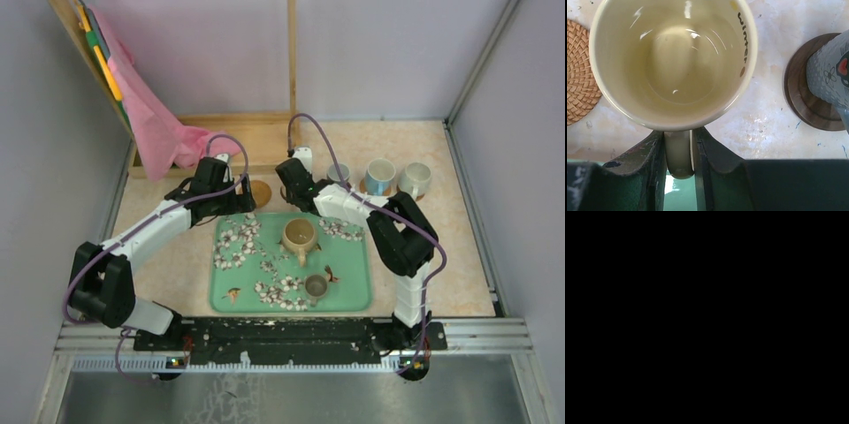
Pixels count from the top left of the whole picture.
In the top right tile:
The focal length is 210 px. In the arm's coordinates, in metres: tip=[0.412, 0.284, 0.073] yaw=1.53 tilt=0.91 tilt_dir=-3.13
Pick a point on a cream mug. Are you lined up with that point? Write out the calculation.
Cream mug: at (673, 45)
Spot straight below the gripper: (681, 128)
Offset right in the image ≈ -0.004 m
Offset up in the image ≈ 0.056 m
Image right, in the arm's axes = (cos(yaw), sin(yaw)) = (cos(1.53), sin(1.53)) = (0.041, 0.999)
Image up, in the arm's axes = (-sin(yaw), cos(yaw)) = (-0.999, 0.041)
Move = offset right * image right + offset up * image up = -0.004 * (0.041, 0.999) + 0.056 * (-0.999, 0.041) = (-0.056, -0.002) m
New position = tip + move = (0.412, 0.284) + (-0.056, -0.002) = (0.356, 0.282) m
Distance to move = sqrt((-0.056)^2 + (-0.002)^2) = 0.056 m
Lined up (within 0.02 m)? 0.056 >= 0.02, so no
